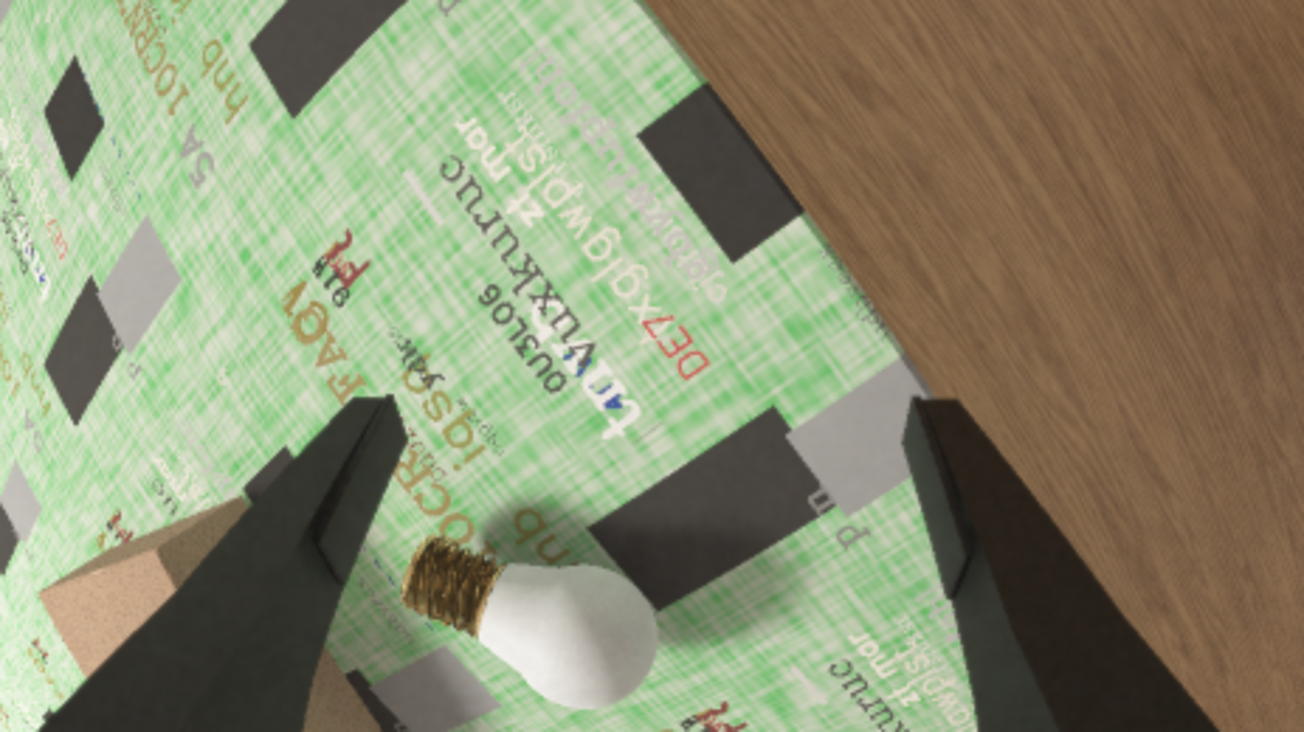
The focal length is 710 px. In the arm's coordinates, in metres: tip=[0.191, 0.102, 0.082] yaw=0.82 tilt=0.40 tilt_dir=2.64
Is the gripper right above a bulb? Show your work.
Bulb: at (542, 620)
Going straight down, the gripper lands at: (704, 322)
Error right in the image ≈ -0.040 m
Error up in the image ≈ -0.074 m
Image right, in the arm's axes = (cos(yaw), sin(yaw)) = (cos(0.82), sin(0.82)) = (0.682, 0.731)
Image up, in the arm's axes = (-sin(yaw), cos(yaw)) = (-0.731, 0.682)
Move = error right · image right + error up · image up = -0.040 · (0.682, 0.731) + (-0.074) · (-0.731, 0.682) = (0.027, -0.080) m
New position = tip + move = (0.191, 0.102) + (0.027, -0.080) = (0.218, 0.022) m
Length of the move = √(0.027² + (-0.080)²) = 0.084 m
Lined up (within 0.02 m)? 0.084 ≥ 0.02, so no
